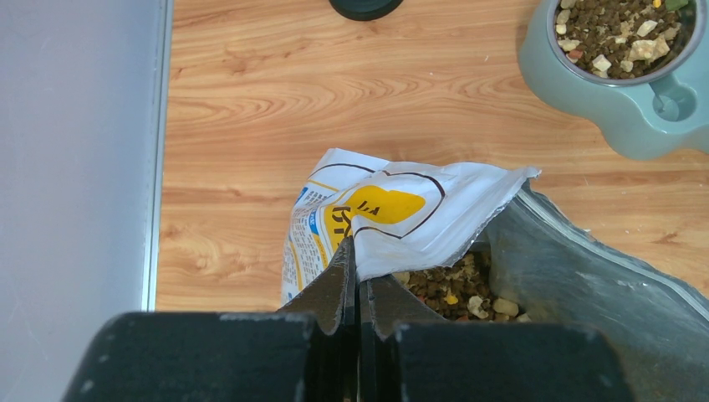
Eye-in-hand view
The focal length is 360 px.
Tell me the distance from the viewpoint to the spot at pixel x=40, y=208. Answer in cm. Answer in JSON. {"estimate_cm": 40}
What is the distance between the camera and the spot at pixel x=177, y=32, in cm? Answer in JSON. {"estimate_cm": 51}
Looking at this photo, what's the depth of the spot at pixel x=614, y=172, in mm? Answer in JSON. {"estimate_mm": 376}
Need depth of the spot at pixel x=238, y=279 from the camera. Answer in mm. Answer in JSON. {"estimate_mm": 453}
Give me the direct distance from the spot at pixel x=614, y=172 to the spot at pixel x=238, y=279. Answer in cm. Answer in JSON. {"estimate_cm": 45}
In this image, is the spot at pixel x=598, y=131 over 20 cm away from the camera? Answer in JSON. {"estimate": true}
